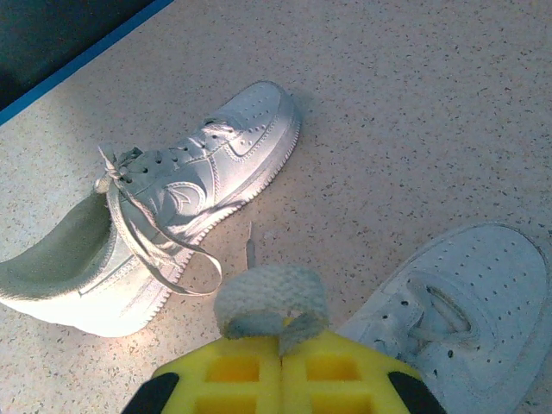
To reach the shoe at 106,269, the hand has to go left.
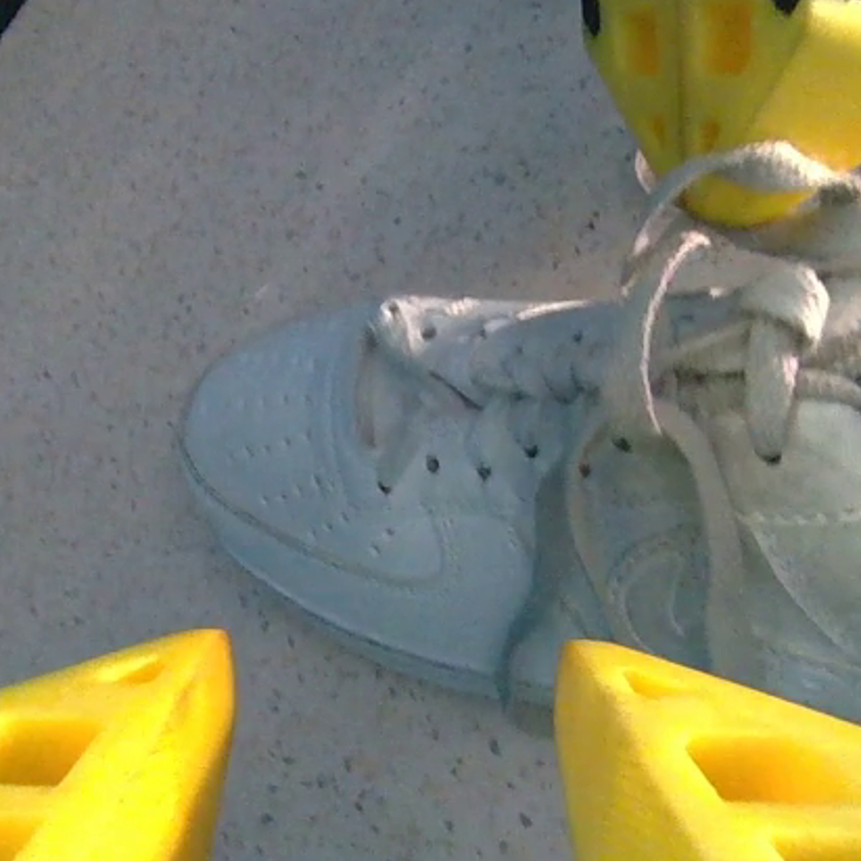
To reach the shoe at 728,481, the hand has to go right.
